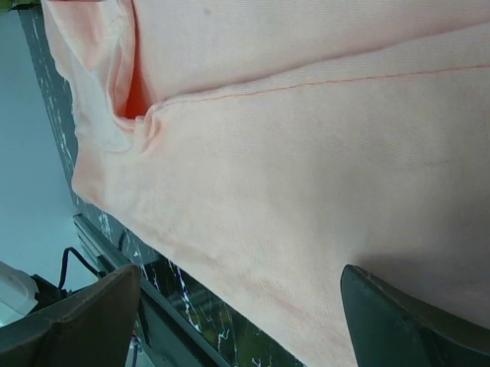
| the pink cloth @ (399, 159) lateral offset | right: 5.1 centimeters |
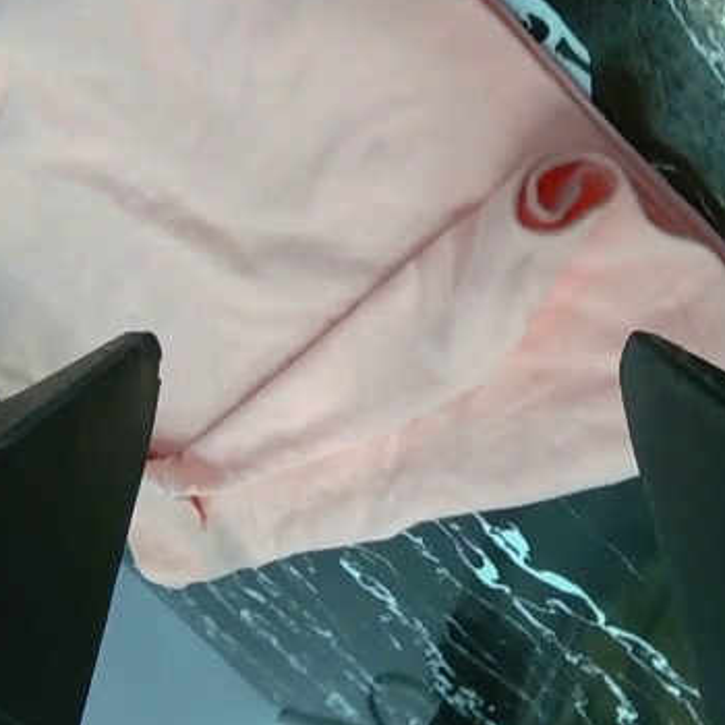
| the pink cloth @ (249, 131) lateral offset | left: 4.8 centimeters |
